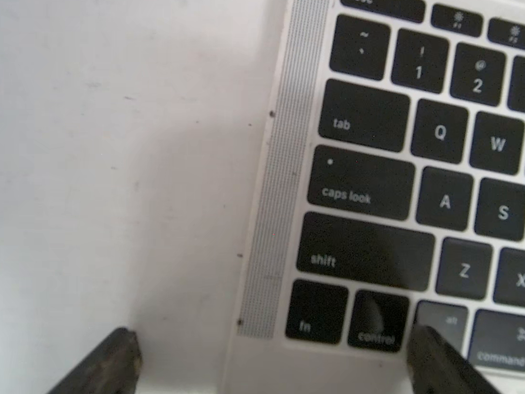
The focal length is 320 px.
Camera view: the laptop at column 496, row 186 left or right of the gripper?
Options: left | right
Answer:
right
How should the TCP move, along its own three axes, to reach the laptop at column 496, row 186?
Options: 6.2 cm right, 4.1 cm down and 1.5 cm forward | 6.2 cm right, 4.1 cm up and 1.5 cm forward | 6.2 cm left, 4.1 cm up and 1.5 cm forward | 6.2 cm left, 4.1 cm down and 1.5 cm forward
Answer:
6.2 cm right, 4.1 cm up and 1.5 cm forward
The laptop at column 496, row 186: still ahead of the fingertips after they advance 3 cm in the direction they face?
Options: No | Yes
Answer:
No
